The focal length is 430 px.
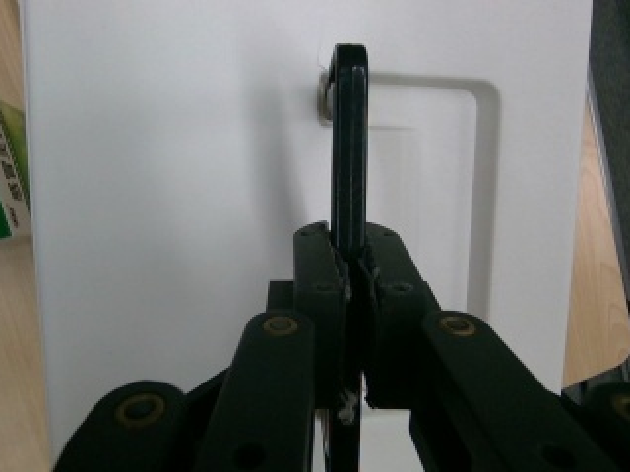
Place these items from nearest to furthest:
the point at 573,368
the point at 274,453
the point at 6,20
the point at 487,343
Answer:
the point at 274,453 < the point at 487,343 < the point at 6,20 < the point at 573,368

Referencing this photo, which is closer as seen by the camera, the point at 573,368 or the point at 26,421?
the point at 26,421

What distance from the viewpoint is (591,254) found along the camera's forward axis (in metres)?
0.404

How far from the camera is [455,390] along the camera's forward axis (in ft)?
0.200

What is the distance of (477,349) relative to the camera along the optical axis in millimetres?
68

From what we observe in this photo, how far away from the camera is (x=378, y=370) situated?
8.0cm

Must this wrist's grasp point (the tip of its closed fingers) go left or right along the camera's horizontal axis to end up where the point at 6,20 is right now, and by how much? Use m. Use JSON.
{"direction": "left", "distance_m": 0.214}

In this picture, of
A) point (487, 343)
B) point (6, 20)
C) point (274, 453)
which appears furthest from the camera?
point (6, 20)

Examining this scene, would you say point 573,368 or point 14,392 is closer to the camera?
point 14,392

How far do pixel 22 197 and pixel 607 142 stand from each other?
4.434ft

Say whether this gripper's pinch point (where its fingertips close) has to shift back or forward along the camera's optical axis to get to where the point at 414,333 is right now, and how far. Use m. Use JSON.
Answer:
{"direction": "back", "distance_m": 0.034}

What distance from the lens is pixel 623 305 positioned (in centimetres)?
41.5

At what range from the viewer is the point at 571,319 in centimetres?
40.3

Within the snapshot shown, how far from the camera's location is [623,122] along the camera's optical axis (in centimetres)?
117.2

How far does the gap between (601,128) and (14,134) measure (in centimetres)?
133.3

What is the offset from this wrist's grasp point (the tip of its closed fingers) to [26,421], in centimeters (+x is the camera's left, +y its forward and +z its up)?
(21.1, 18.5, -12.5)

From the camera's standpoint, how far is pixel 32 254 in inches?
11.54

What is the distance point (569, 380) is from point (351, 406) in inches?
16.06

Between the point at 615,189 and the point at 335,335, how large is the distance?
138.1 centimetres

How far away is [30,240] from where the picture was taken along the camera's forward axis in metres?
0.293

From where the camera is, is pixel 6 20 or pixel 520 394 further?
pixel 6 20

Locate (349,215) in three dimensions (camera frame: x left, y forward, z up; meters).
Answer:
(-0.008, 0.095, 0.005)

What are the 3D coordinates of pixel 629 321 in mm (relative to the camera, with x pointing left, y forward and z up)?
(-305, 418, -83)

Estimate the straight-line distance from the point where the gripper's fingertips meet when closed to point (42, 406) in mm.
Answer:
298

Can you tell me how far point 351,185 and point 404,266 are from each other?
21 millimetres

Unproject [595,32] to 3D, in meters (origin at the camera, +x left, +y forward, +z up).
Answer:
(-0.743, 1.136, 0.540)
